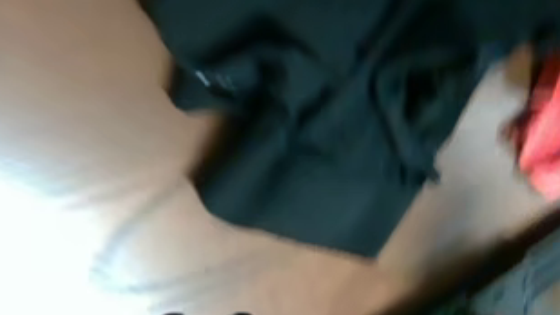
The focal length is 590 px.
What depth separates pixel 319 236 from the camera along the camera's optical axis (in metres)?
0.423

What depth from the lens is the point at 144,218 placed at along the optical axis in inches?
14.09

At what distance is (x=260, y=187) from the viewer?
38.3 cm

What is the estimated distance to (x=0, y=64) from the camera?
0.287 m

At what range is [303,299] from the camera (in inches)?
17.82

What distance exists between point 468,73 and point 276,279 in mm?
201

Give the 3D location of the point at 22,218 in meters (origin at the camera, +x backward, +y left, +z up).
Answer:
(-0.315, 0.144, -0.034)

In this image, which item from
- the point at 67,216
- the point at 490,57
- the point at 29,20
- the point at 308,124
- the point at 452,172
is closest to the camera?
the point at 29,20

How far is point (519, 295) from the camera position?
22.24 inches

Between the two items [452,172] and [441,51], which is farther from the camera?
[452,172]

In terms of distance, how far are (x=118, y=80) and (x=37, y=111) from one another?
0.049 m

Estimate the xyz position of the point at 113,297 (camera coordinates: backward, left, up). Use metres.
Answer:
(-0.360, 0.104, -0.087)

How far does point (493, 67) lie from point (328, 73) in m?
0.187

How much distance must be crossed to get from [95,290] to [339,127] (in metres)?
0.189

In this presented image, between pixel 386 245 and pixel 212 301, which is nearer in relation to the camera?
pixel 212 301

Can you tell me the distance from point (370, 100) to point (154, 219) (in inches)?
6.56

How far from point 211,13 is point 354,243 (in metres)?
0.207

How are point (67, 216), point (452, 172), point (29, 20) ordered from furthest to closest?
1. point (452, 172)
2. point (67, 216)
3. point (29, 20)

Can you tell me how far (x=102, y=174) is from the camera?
33.5 centimetres

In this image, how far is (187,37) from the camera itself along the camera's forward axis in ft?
1.061

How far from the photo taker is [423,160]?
45.1cm

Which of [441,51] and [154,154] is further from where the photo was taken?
[441,51]

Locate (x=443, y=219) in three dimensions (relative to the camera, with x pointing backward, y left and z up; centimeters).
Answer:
(-51.9, -13.5, -5.2)
